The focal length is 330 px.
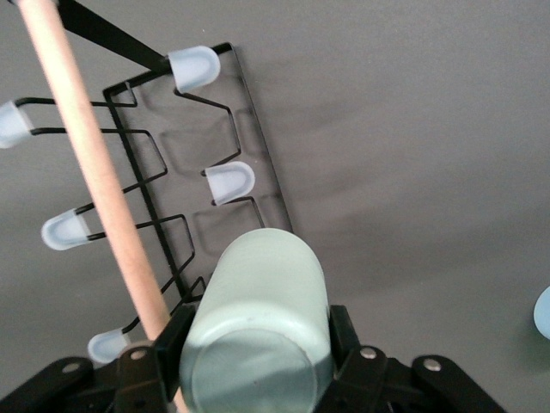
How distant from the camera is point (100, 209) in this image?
154 mm

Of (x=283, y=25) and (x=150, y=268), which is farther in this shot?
(x=283, y=25)

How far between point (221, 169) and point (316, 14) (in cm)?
21.0

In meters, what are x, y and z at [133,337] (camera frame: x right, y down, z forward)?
(-0.088, 0.079, 0.202)

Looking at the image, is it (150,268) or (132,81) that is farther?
(132,81)

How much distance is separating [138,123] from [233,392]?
0.919ft

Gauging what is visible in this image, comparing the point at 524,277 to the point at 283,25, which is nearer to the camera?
the point at 283,25

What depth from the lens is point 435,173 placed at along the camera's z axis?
32.6 centimetres

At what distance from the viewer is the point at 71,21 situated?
17.0 centimetres

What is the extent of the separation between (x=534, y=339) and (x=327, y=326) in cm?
35.7

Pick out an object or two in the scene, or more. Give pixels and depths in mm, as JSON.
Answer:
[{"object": "prongs", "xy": [227, 181], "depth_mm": 179}, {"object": "mint cup", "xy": [257, 331], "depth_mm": 116}]

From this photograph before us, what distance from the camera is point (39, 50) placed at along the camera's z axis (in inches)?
5.63

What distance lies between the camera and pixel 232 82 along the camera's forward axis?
314mm

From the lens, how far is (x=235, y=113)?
31.9 centimetres

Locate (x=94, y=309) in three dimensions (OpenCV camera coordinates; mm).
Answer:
(-199, 111, 360)

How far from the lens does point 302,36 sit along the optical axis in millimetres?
305

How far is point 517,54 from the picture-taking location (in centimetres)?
30.4

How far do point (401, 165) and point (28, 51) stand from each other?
373mm
